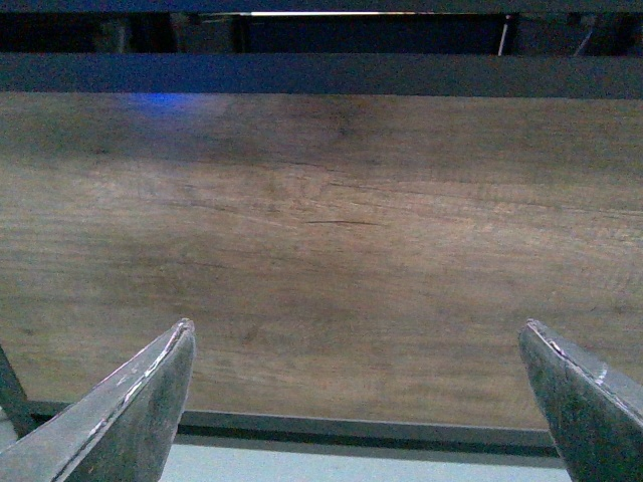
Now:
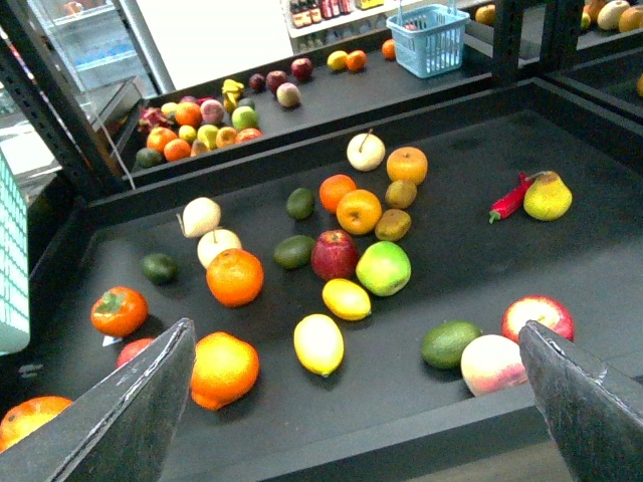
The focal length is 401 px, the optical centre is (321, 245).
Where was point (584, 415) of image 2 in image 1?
on the gripper
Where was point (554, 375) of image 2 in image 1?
on the gripper
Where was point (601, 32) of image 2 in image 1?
out of view
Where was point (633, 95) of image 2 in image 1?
out of view
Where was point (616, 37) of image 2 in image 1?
out of view
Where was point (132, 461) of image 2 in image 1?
on the gripper
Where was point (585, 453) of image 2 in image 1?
on the gripper
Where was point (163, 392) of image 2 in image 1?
on the gripper
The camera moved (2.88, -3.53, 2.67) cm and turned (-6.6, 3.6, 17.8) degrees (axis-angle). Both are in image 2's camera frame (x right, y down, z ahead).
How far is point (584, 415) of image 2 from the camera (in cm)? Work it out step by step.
Same point in image 1: it moves with the camera, so can't triangulate
Estimated depth ≈ 7.9 cm
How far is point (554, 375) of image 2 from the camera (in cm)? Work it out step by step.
Same point in image 1: it moves with the camera, so can't triangulate
Estimated depth ≈ 8.7 cm
